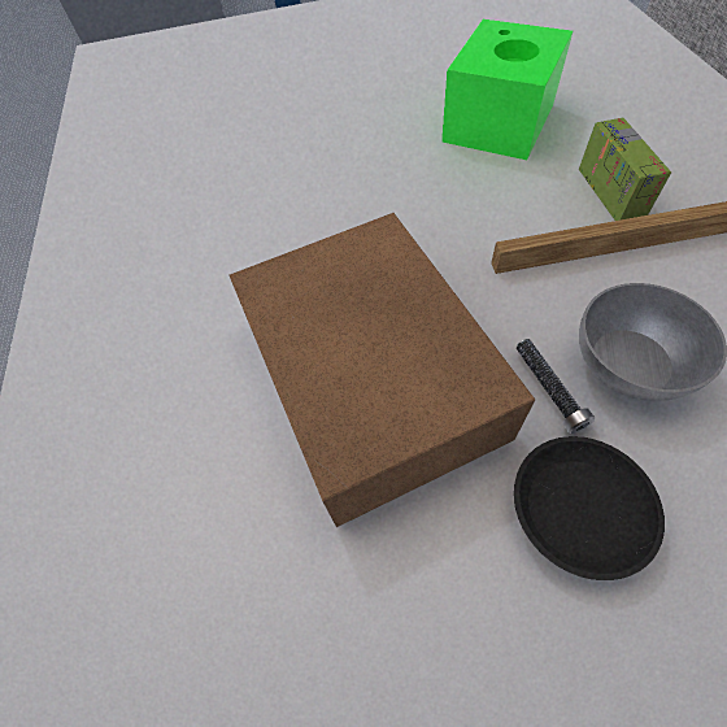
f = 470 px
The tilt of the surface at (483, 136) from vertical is 0°.
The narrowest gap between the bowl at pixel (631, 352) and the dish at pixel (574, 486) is 3.5 centimeters.
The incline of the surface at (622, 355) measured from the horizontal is 0°.
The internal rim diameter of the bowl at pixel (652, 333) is 8.1 centimeters.
